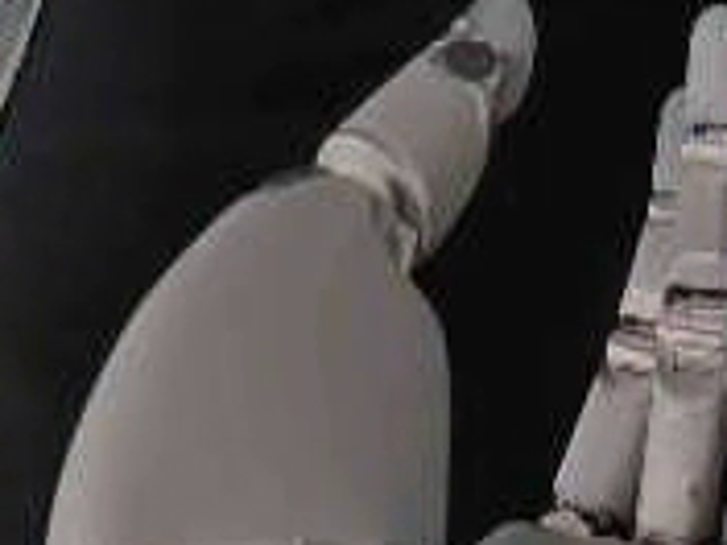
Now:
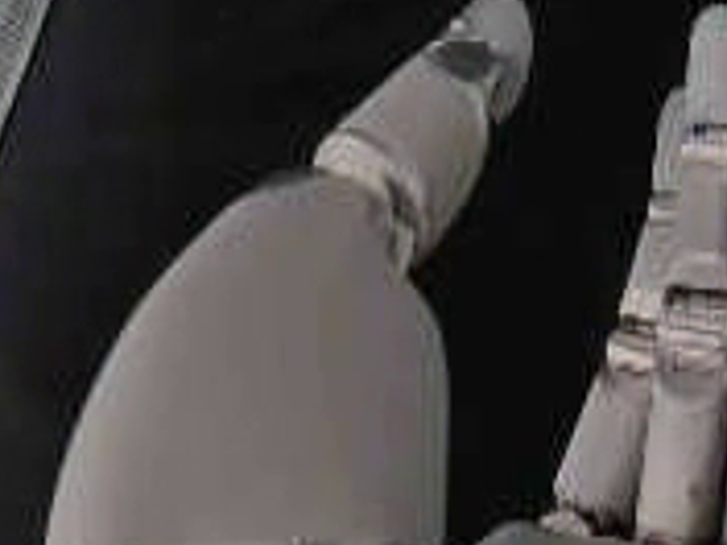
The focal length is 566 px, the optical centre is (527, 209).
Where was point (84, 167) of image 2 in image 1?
[82, 159]
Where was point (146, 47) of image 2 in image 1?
[144, 38]
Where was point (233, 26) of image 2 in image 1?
[231, 17]
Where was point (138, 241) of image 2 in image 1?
[136, 233]
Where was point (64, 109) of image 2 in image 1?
[62, 101]
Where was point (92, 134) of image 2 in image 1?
[91, 126]
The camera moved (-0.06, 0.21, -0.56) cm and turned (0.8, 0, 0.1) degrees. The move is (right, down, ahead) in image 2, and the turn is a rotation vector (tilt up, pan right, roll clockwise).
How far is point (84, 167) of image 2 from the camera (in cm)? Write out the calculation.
Same point in image 1: (82, 159)
Lens distortion: too large to triangulate
Estimated depth ≈ 120.6 cm
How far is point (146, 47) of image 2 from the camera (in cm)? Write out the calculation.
Same point in image 1: (144, 38)
Lens distortion: too large to triangulate
Estimated depth ≈ 127.1 cm
